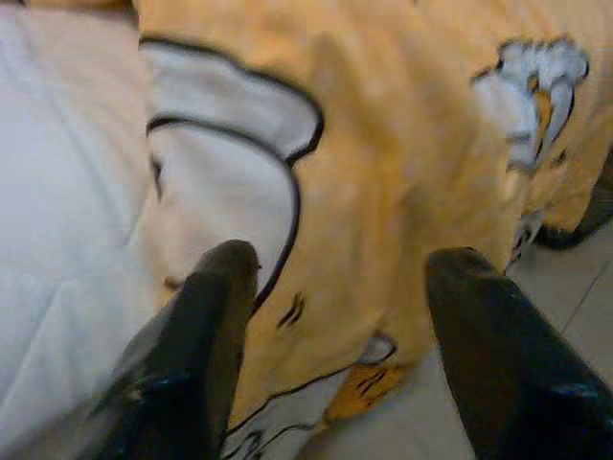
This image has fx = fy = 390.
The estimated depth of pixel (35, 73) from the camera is 25.2 centimetres.
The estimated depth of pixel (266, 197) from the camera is 22.6 centimetres.
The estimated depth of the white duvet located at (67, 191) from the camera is 20.7 centimetres.
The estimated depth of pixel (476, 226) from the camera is 30.7 centimetres.
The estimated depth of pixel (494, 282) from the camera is 8.1 centimetres.
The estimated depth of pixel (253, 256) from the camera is 10.9 centimetres.
